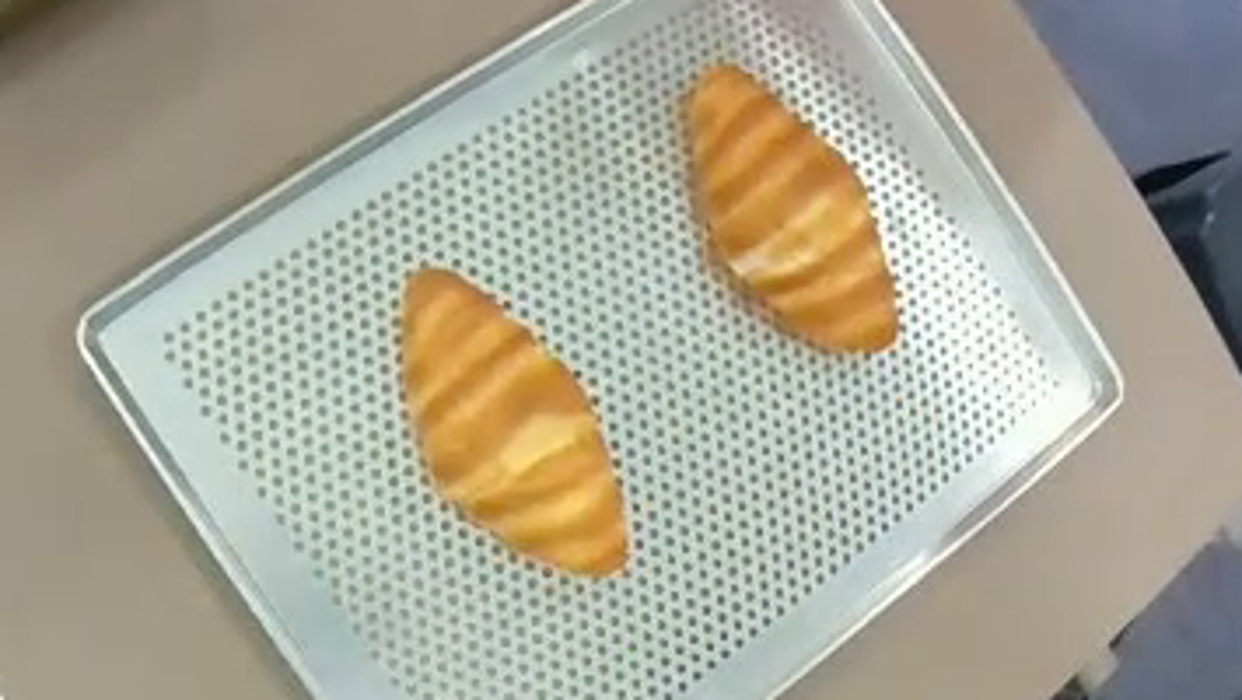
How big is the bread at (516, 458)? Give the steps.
Actual size ≈ 12.6 cm
Edges: (455, 273), (552, 565)
Apparent size = √((552 - 455)² + (565 - 273)²) = 308 px
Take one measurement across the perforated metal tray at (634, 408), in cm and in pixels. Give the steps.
Actual size ≈ 30.8 cm
Edges: (427, 96), (807, 667)
Apparent size = √((807 - 427)² + (667 - 96)²) = 686 px
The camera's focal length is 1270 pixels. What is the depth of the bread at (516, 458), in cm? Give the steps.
Depth = focal length · actual size / apparent size = 1270 · 12.6 / 308 = 52.0 cm
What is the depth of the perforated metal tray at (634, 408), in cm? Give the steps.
Depth = focal length · actual size / apparent size = 1270 · 30.8 / 686 = 57.0 cm
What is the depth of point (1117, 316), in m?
0.599
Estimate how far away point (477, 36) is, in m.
0.562
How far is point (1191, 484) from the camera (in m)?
0.597
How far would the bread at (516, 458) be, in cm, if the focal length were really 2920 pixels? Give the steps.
Depth = focal length · actual size / apparent size = 2920 · 12.6 / 308 = 119.5 cm
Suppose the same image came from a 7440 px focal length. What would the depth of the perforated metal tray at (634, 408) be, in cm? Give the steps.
Depth = focal length · actual size / apparent size = 7440 · 30.8 / 686 = 334.0 cm
